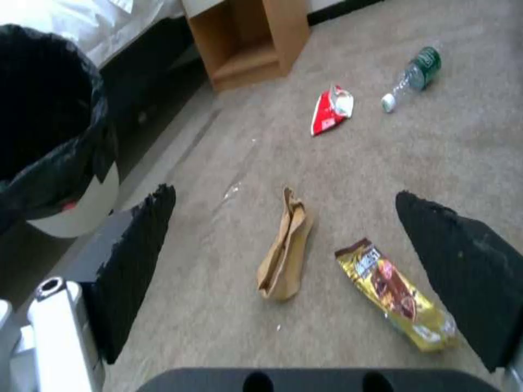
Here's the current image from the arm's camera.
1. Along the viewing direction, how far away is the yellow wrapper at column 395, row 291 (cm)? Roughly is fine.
I'd estimate 40 centimeters.
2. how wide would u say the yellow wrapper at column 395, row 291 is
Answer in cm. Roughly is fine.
6 centimeters wide.
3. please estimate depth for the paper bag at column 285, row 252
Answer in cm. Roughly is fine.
About 47 centimeters.
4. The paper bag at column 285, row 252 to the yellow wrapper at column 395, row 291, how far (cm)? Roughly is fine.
18 centimeters
